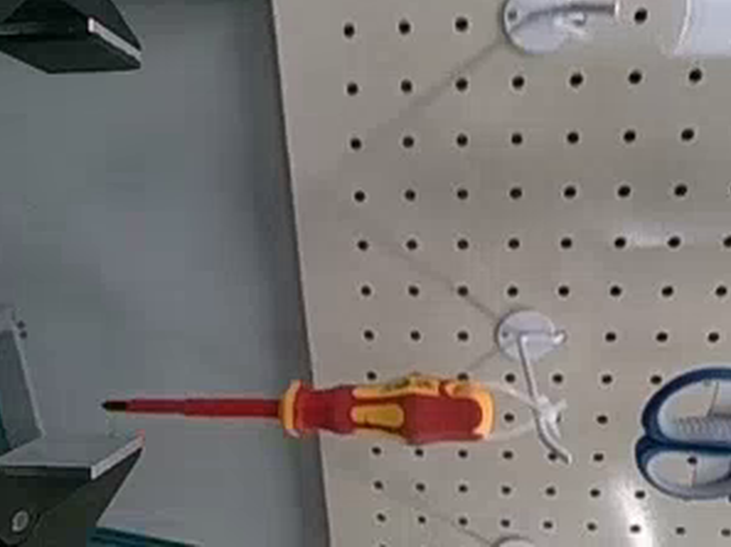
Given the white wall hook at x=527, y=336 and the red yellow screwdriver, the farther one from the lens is the white wall hook.
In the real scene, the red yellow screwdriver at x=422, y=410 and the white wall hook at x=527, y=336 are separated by 0.10 m, point to point.
